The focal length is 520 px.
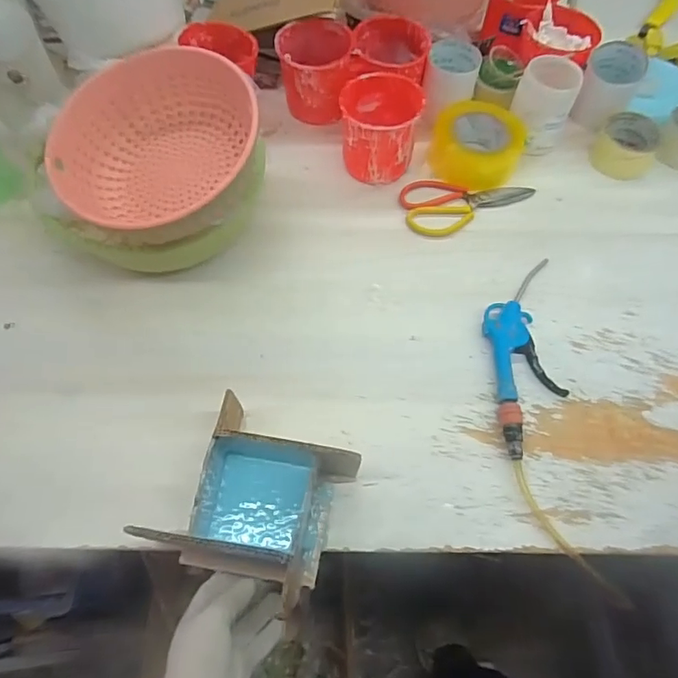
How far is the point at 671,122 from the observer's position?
801 millimetres

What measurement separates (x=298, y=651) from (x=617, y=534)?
0.823 meters

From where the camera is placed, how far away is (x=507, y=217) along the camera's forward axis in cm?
74.8

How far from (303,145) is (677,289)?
58.4 centimetres

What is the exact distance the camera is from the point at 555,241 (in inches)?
28.56

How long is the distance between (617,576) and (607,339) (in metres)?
0.490

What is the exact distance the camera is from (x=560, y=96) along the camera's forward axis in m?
0.735

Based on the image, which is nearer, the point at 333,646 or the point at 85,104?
the point at 85,104

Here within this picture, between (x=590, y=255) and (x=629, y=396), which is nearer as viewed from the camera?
(x=629, y=396)

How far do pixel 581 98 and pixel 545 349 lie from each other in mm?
418

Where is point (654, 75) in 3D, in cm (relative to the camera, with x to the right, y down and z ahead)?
(55.4, -46.3, 89.7)

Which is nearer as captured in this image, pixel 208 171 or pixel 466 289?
pixel 208 171

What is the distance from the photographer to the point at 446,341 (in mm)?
677

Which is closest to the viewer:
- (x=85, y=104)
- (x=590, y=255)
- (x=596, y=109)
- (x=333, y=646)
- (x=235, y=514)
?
(x=235, y=514)

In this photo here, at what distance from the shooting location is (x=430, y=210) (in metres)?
0.750

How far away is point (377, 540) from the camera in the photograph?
0.563m

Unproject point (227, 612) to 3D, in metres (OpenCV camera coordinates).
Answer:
(-0.100, 0.246, 0.468)

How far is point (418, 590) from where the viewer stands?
1.271m

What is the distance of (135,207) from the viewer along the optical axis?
602 mm

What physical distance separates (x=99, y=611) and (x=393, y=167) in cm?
93.7

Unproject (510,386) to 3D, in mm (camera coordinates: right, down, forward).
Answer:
(209, 57, 626)

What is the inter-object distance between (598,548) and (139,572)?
0.823 m

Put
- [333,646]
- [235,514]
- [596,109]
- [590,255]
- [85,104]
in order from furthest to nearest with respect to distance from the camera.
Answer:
[333,646] > [596,109] > [590,255] > [85,104] > [235,514]
